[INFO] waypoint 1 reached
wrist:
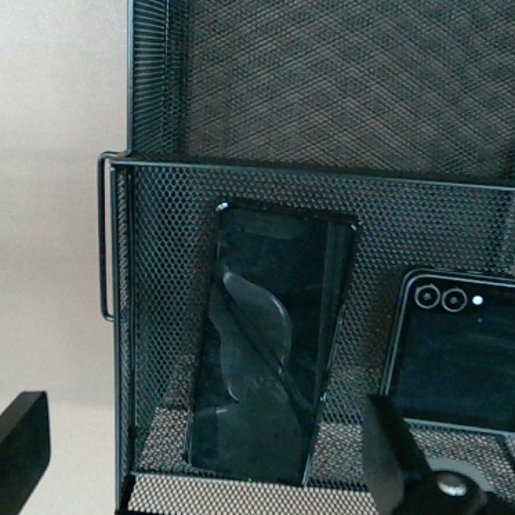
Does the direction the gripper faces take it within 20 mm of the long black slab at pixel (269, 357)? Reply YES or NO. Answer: NO
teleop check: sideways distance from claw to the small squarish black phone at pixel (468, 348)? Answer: 121 mm right
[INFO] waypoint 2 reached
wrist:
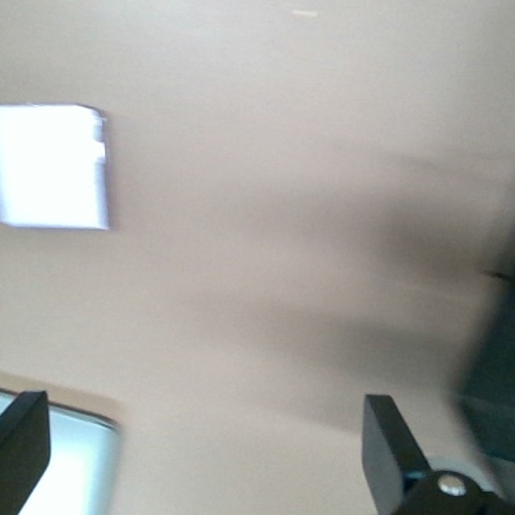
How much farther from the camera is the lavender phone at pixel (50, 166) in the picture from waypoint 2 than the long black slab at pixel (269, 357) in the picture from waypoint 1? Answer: 108 mm
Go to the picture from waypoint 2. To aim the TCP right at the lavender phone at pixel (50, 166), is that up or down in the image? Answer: Up
